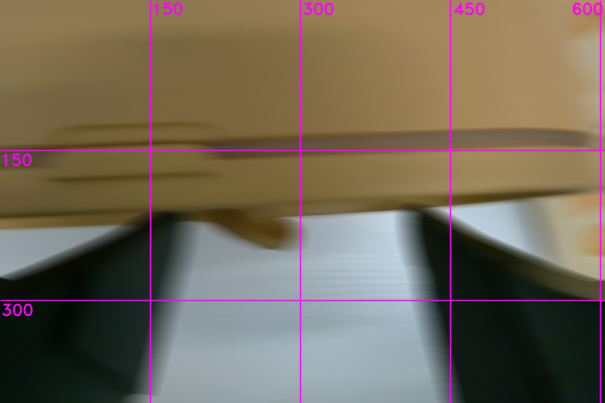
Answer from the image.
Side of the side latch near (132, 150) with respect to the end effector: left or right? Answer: left
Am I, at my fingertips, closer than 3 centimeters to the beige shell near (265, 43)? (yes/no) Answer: no
